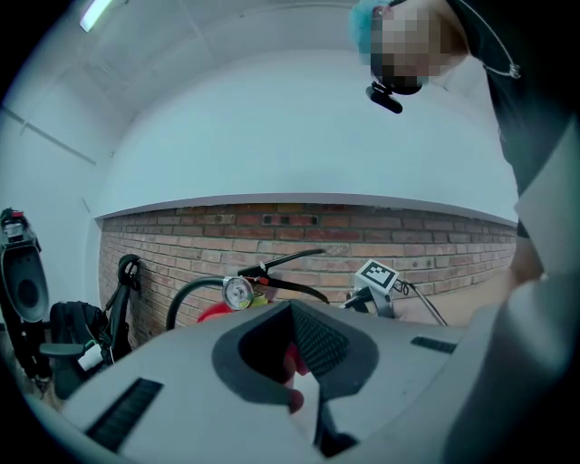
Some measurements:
Say the depth of the gauge seen at (x=239, y=293). Use a full sentence.
The gauge seen at (x=239, y=293) appears at a camera distance of 0.139m.
how far away is the spot at pixel (x=384, y=195) from the camera in this shot
Use a full sentence.
In camera coordinates, the spot at pixel (x=384, y=195) has a depth of 0.385m.
If I drew a straight line from the gauge seen at (x=239, y=293) to the spot at pixel (x=401, y=177), how long would it be? Use a full sentence.
The actual distance between the gauge seen at (x=239, y=293) and the spot at pixel (x=401, y=177) is close to 0.576m.
What's the depth to the spot at pixel (x=289, y=175)? Use a full sentence.
The distance from the camera to the spot at pixel (x=289, y=175) is 0.433m.
Check which of the spot at pixel (x=331, y=149) and the spot at pixel (x=364, y=230) is farther from the camera. Use a full sentence.
Of the spot at pixel (x=331, y=149) and the spot at pixel (x=364, y=230), the one sitting further away is the spot at pixel (x=364, y=230).
